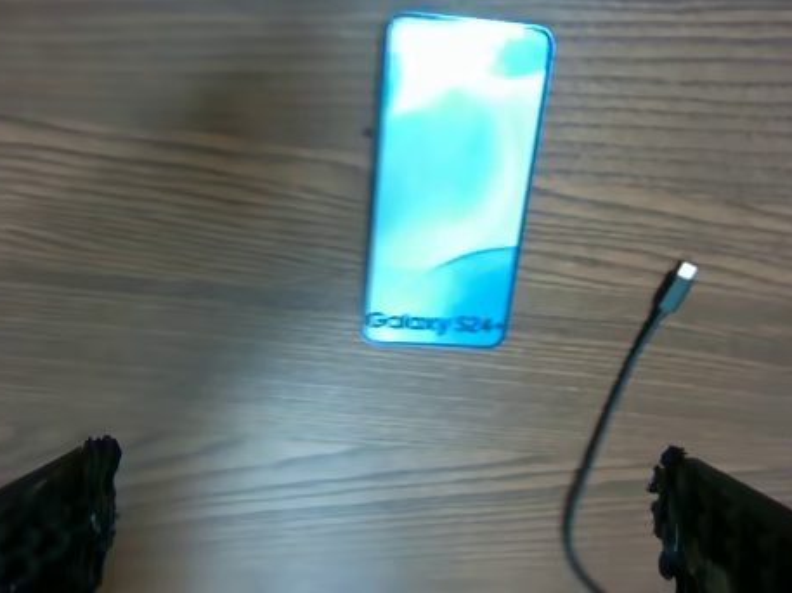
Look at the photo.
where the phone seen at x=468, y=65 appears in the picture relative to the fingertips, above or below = above
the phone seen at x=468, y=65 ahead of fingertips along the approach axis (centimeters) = 19.7
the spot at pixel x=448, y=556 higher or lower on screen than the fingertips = lower
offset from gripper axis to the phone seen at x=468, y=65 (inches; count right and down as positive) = (+1.3, -1.9)
